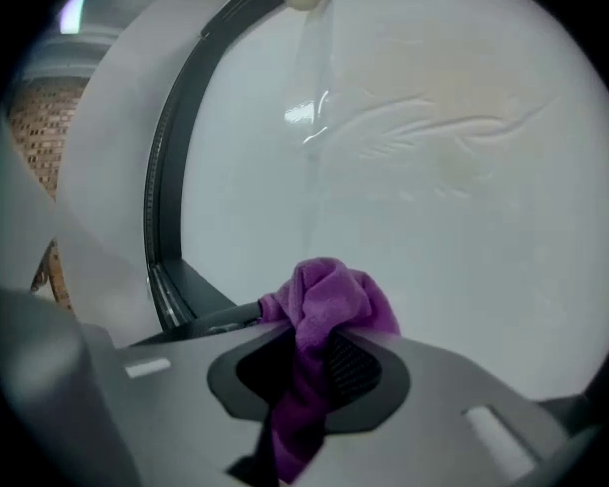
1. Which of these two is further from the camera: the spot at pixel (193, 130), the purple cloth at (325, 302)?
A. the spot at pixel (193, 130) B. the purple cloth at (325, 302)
A
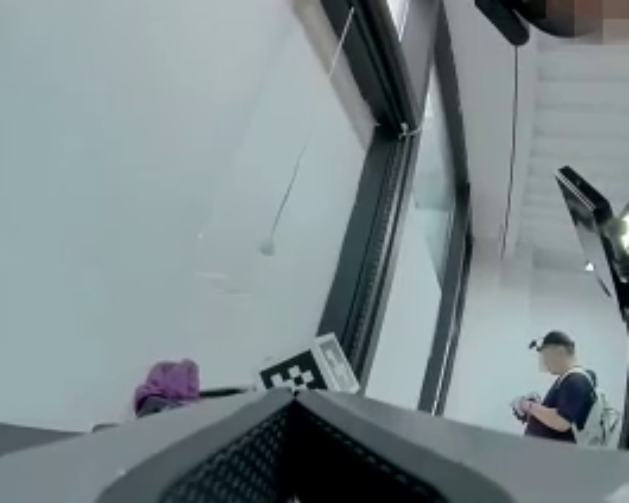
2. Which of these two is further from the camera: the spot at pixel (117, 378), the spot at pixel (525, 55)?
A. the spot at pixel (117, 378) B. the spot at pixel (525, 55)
B
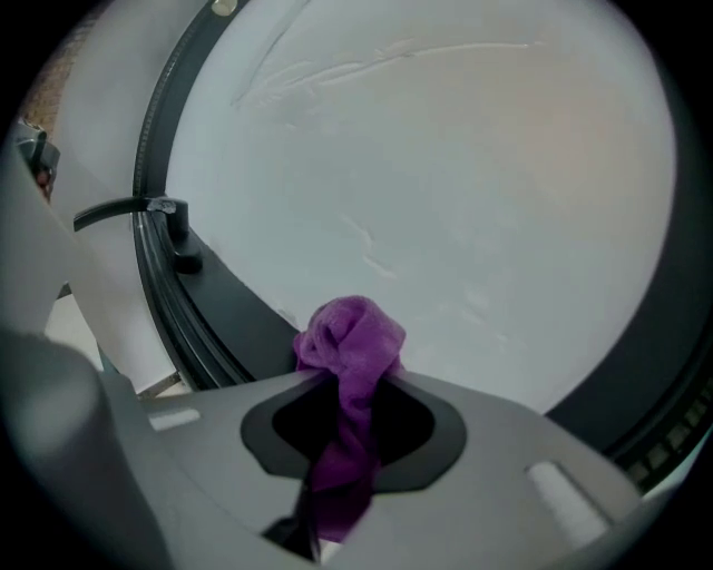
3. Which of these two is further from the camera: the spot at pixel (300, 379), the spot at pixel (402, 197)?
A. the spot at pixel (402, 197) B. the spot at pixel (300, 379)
A
